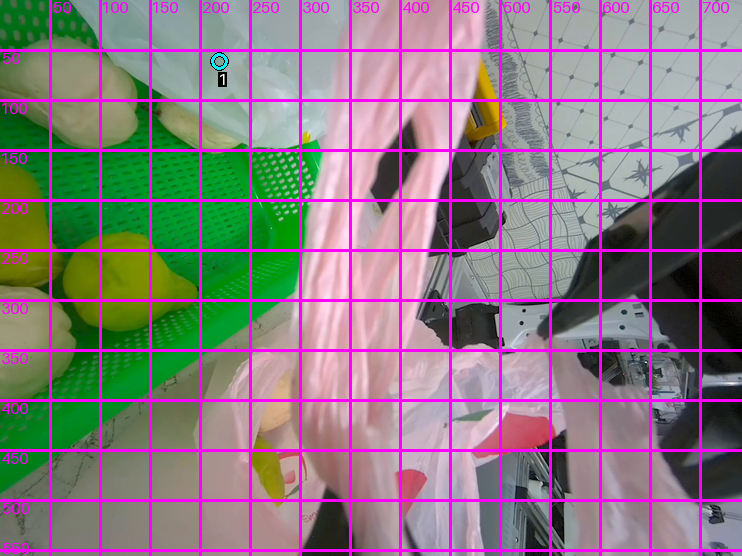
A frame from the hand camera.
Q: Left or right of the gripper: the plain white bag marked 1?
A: left
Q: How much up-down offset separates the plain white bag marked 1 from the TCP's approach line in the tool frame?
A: up by 11.5 centimetres
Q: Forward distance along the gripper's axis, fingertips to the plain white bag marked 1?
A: 23.9 centimetres
